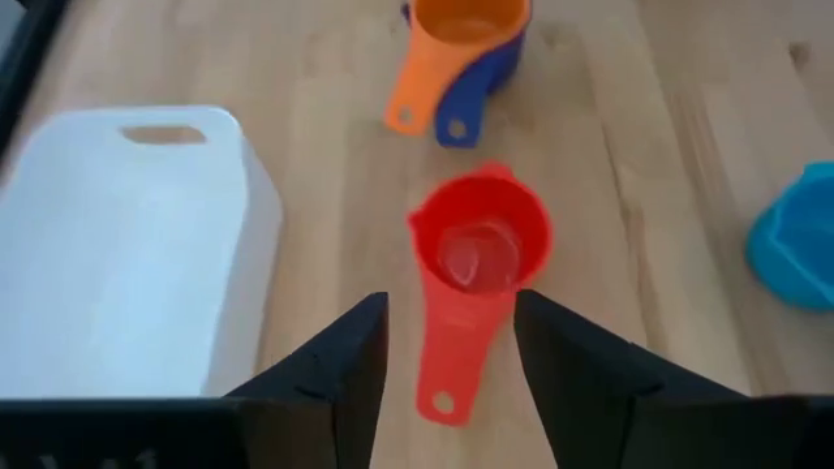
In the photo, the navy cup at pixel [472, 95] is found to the right of the gripper.
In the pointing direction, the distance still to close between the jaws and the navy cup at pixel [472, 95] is 0.200 metres.
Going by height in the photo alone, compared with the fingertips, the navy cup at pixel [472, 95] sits higher.
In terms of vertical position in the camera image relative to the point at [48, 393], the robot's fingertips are further up.
